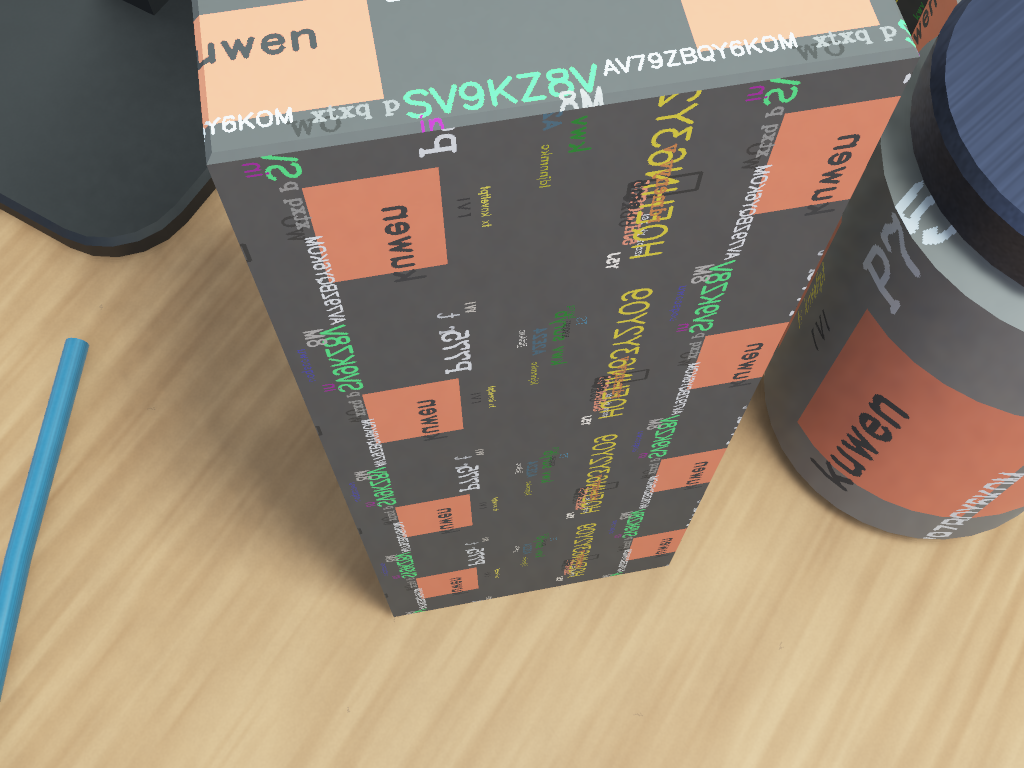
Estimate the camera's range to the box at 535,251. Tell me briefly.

Close to 0.138 metres.

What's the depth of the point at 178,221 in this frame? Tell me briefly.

The depth is 0.339 metres.

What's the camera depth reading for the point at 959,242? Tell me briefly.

The point at 959,242 sits about 0.203 metres away.

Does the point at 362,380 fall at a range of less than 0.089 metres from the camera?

nope

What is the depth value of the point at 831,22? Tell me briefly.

The camera is 0.118 metres from the point at 831,22.

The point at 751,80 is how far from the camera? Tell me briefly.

Close to 0.115 metres.

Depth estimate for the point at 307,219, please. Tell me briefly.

The depth is 0.122 metres.

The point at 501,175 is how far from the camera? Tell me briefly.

It's 0.122 metres away.

